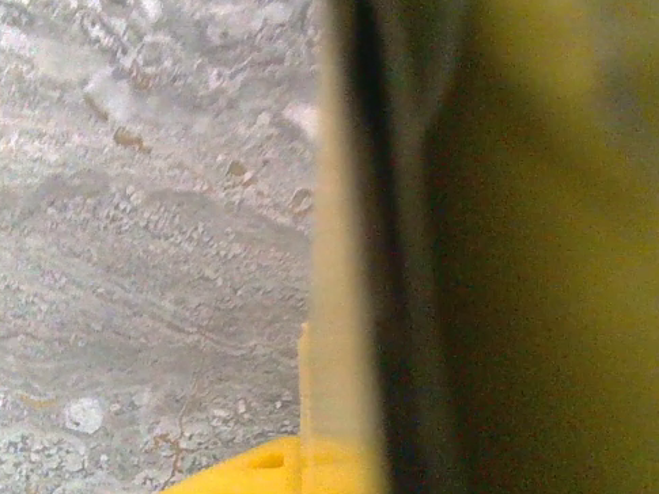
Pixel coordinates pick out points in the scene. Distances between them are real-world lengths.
distance from pixel (x=503, y=94) to pixel (x=332, y=46)?

about 2.2 inches

What's the z-distance of pixel (x=203, y=190) from the camera?

about 6.5 inches

What depth would a depth sensor at the camera report for pixel (x=31, y=61)?

about 6.3 inches

What's the as-the-crow-flies distance from pixel (x=215, y=90) to pixel (x=203, y=190)?

about 1.3 inches

depth of pixel (x=29, y=258)

about 6.0 inches

In this picture, how far from the camera is pixel (x=332, y=46)?

about 7.0 inches

